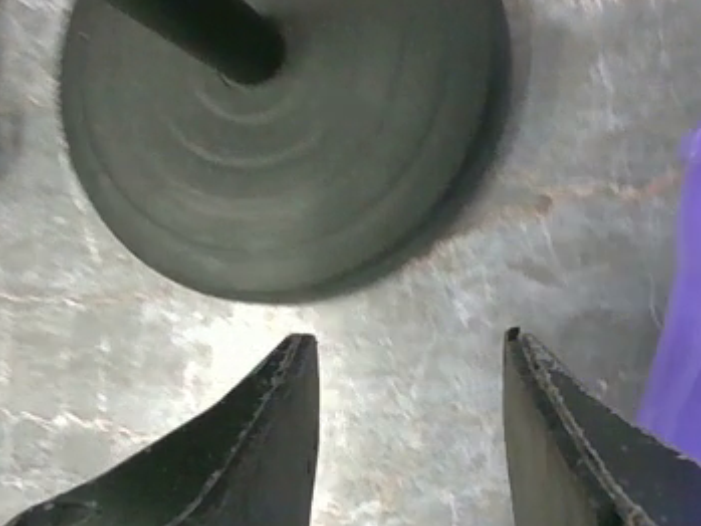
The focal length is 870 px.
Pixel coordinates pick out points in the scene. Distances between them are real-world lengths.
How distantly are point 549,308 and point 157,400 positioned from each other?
0.102 meters

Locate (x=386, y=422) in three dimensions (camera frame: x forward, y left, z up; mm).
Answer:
(209, -9, -38)

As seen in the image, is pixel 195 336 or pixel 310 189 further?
pixel 195 336

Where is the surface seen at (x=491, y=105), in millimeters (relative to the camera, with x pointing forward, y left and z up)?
(194, -32, 36)

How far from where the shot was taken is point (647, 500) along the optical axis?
7.6 centimetres

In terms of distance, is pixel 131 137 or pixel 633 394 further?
pixel 131 137

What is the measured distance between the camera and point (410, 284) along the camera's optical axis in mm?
209

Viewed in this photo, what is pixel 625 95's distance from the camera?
19.6 centimetres

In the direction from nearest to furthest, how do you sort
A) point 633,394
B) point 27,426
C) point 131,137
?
point 633,394, point 131,137, point 27,426

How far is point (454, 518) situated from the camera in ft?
0.667

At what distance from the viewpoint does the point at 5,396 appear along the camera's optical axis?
0.241 metres

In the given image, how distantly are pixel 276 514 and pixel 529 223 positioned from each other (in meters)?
0.121

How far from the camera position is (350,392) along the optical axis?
0.212 m

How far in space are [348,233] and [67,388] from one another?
0.092m

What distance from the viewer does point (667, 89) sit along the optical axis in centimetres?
19.4

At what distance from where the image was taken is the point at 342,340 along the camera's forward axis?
8.41 inches

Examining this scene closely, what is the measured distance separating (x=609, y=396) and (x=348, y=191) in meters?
0.076

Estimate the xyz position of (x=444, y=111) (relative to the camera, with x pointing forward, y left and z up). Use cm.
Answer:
(19.2, -2.1, 3.4)

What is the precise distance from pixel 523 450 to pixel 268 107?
0.381 feet

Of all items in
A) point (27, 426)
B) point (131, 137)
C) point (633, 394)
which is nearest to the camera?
point (633, 394)

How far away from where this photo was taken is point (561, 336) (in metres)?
0.198

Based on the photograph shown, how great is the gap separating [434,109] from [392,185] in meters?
0.019

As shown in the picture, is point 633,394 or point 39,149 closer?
point 633,394
